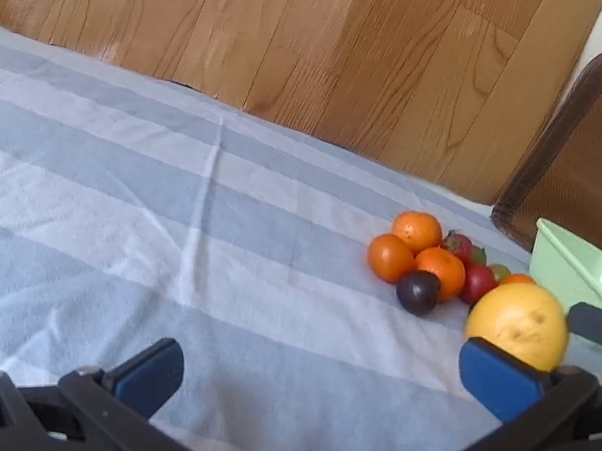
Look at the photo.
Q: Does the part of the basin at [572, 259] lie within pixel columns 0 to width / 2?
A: No
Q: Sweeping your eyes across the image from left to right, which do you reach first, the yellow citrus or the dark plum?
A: The dark plum
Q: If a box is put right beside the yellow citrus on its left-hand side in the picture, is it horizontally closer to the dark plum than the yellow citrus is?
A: Yes
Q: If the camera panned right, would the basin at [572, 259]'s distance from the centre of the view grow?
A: No
